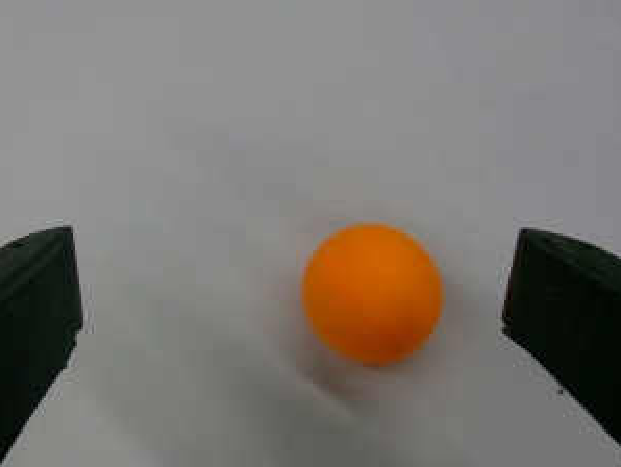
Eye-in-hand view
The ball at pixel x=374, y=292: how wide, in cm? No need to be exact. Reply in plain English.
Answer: 4 cm wide.
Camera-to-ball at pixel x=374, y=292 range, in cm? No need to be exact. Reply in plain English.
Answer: The camera is 12 cm from the ball at pixel x=374, y=292.
